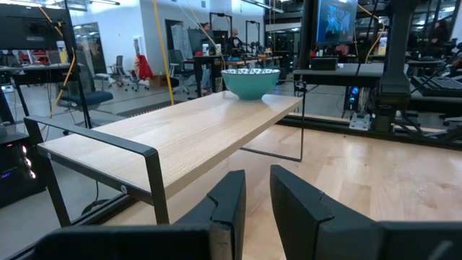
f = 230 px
Measured at the fingertips, my distance to the blue-green patterned mini bowl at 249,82 is 36 cm.
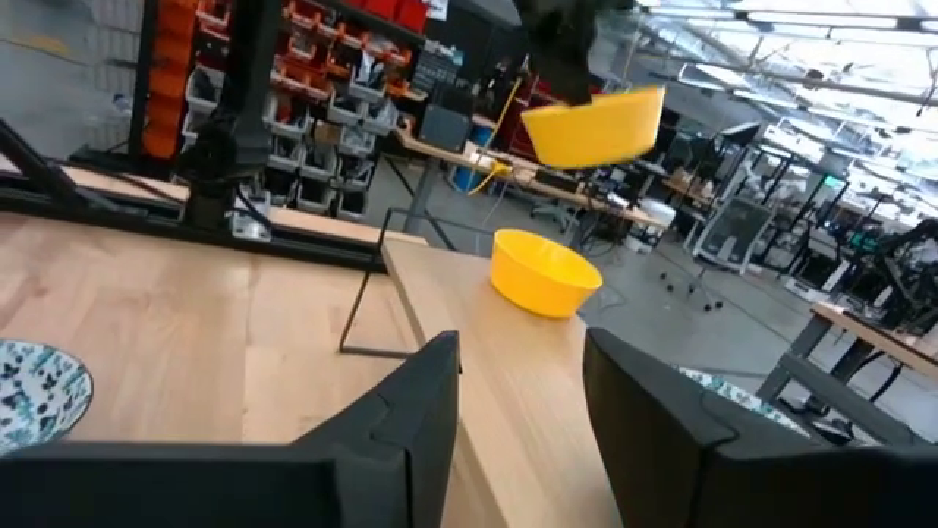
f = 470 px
Measured at the fingertips, my distance to the yellow bowl at 545,277 is 33 cm.
